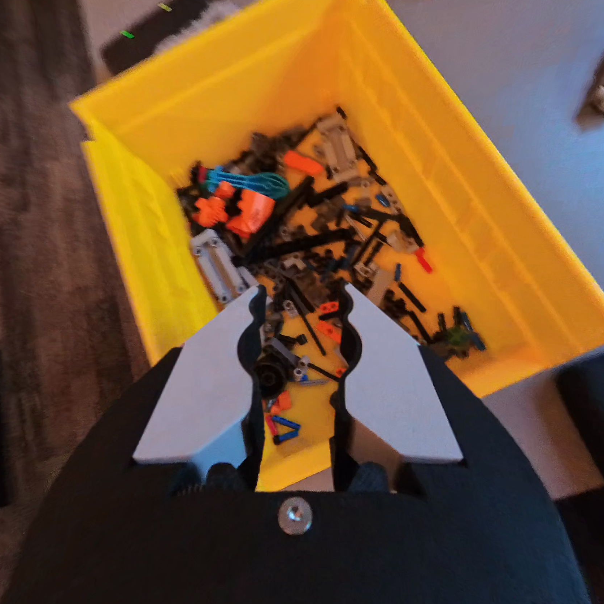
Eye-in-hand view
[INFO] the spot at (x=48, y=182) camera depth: 128 centimeters
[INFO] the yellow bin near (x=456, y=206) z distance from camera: 20 centimeters
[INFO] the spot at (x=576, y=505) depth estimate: 21 centimeters
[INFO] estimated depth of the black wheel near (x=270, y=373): 23 centimeters
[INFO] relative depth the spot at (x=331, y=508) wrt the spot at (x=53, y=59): -139 centimeters
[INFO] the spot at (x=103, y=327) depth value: 109 centimeters
